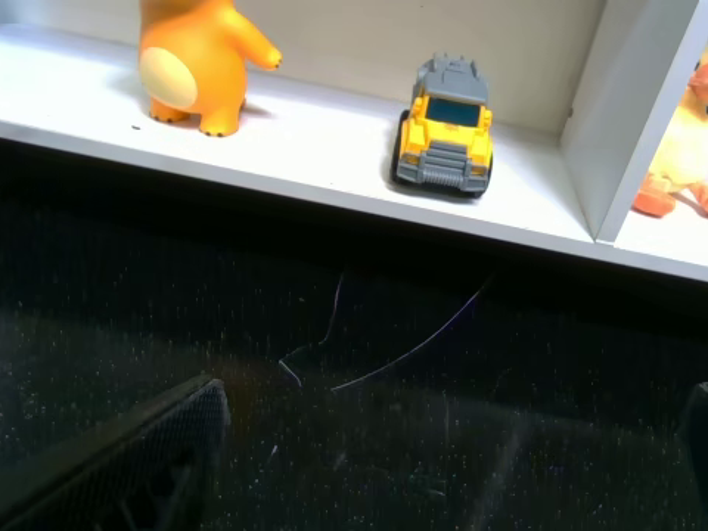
To line the tool tip up with the orange toy at (202, 39), do you move up or down in the image? Up.
Looking at the image, is the orange toy at (202, 39) situated on the gripper's left or right? Left.
How far is the plush duck at (680, 164) displaced sideways from the gripper fingers? 17.1 cm right.
does the probable toy at (441, 160) fall within 16 cm of gripper tips
(yes/no) No.
Going 20 cm along the direction the fingers point: short of the orange toy at (202, 39) still? (yes/no) Yes.
